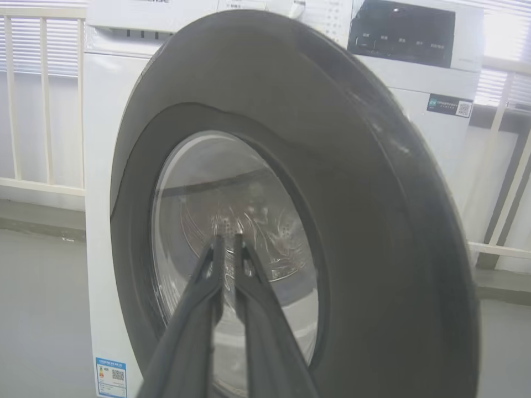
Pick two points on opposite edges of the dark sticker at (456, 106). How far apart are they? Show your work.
Physical span ≈ 6.5 cm
Edge pixels: (428, 101), (472, 109)
Span in pixels = √((472 − 428)² + (109 − 101)²) = 45 px
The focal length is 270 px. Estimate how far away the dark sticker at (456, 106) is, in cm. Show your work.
Depth = focal length × physical span / span in pixels = 270 × 6.5 / 45 = 39.0 cm
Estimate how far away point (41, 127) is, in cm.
131.7
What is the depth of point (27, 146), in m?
1.348
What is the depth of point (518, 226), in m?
1.372
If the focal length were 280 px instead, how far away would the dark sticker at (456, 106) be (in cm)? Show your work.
Depth = focal length × physical span / span in pixels = 280 × 6.5 / 45 = 40.4 cm
